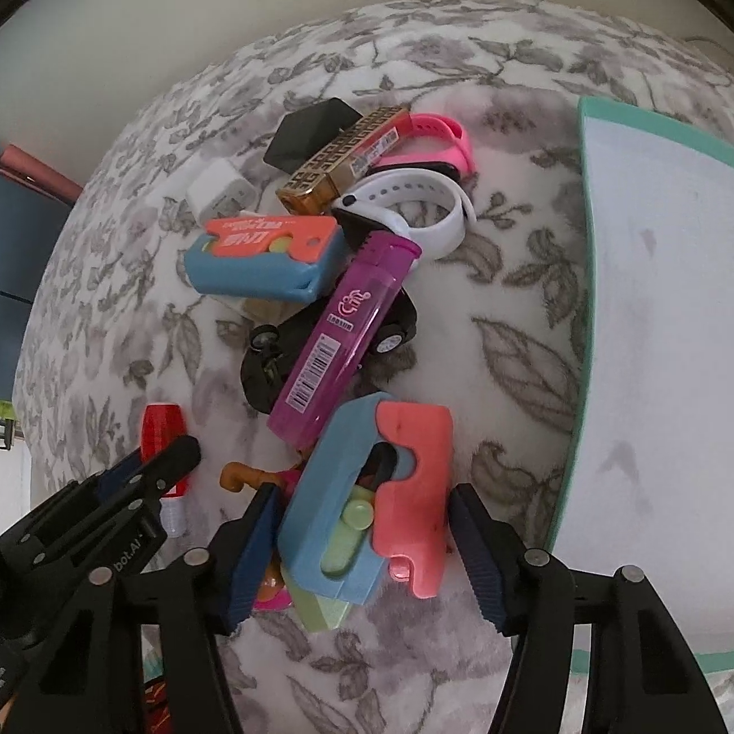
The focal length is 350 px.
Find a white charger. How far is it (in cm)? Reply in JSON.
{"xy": [218, 192], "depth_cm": 17.1}
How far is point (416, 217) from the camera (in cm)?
14.5
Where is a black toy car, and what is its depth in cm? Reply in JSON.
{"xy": [266, 362], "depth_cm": 13.5}
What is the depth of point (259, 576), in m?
0.085
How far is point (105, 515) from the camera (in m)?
0.107
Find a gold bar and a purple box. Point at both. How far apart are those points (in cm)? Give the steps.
Gold bar: at (340, 156), depth ≈ 12.5 cm
Purple box: at (345, 333), depth ≈ 10.9 cm
Offset in the image plane ≈ 8.5 cm
Depth offset = 12.5 − 10.9 = 1.6 cm
Total distance = √(offset in the image plane² + depth offset²) = √(8.5² + 1.6²) = 8.6 cm
